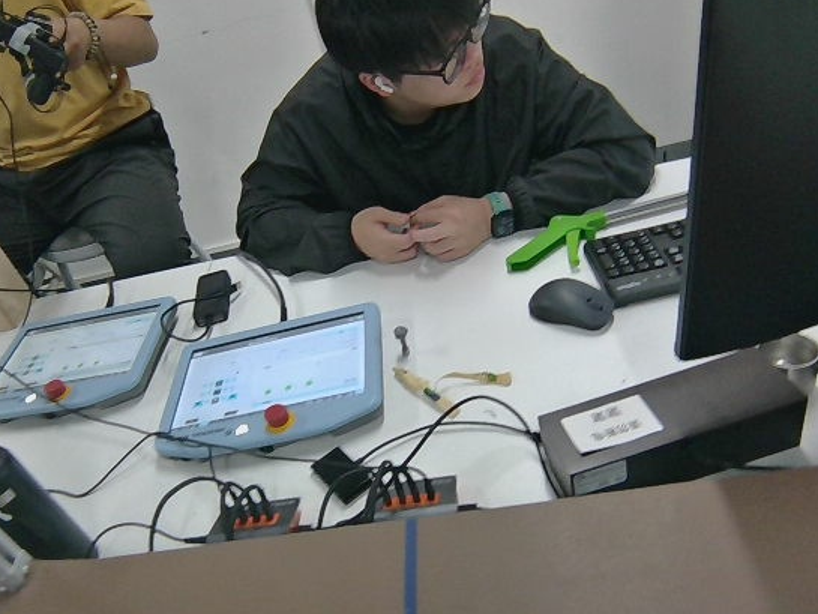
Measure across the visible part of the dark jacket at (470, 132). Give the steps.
Actual span ≈ 62.0 cm
Edge pixels: (243, 185), (613, 99)
Apparent span = sqrt((613 - 243)^2 + (185 - 99)^2) = 380 px
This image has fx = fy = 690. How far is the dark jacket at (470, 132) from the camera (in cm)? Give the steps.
Distance = focal length * actual span / apparent span = 690 * 62.0 / 380 = 112.6 cm
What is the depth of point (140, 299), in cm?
120.2
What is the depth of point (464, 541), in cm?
56.2
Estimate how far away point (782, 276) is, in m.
0.55
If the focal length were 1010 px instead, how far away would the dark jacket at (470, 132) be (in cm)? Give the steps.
Distance = focal length * actual span / apparent span = 1010 * 62.0 / 380 = 164.8 cm
